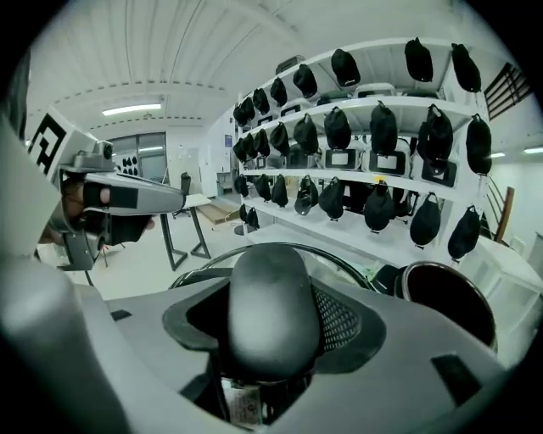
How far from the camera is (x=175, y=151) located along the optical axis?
3.06 meters

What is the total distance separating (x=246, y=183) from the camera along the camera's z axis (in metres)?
1.47

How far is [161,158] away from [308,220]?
466.9 centimetres

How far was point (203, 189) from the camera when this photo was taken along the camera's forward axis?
3776 millimetres

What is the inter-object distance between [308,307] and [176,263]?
1.76 m

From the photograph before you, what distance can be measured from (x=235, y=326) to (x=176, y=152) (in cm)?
454.7

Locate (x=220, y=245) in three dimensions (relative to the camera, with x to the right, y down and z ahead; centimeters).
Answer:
(-74.8, 43.9, 183.4)

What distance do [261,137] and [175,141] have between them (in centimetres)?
378.0

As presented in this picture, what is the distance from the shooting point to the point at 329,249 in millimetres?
1367

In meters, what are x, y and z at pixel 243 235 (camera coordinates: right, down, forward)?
(-0.455, 0.322, 2.133)

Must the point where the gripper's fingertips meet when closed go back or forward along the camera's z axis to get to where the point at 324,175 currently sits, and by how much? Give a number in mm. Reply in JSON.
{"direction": "forward", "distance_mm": 650}

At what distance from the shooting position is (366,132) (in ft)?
2.87

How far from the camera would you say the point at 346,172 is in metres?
0.65

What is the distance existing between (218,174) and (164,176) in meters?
1.78

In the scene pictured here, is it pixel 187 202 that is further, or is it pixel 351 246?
pixel 187 202

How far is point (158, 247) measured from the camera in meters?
1.65

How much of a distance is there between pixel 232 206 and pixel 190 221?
1094 millimetres

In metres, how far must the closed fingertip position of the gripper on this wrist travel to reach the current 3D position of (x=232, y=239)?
2.02

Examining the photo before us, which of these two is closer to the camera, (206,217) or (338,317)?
(338,317)

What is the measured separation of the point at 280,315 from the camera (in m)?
0.07

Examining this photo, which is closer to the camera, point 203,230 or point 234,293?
point 234,293

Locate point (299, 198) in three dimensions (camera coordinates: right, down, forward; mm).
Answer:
(219, -132, 949)

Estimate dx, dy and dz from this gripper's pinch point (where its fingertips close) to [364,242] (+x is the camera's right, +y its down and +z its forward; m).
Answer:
(0.600, 0.109, 0.586)

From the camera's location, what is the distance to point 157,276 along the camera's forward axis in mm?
1109

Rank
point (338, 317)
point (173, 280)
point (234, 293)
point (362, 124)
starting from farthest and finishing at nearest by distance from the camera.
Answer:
point (173, 280) → point (362, 124) → point (234, 293) → point (338, 317)

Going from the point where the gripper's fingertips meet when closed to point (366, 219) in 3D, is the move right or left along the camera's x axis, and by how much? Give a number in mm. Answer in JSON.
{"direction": "right", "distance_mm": 532}

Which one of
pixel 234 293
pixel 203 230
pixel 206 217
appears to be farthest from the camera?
pixel 206 217
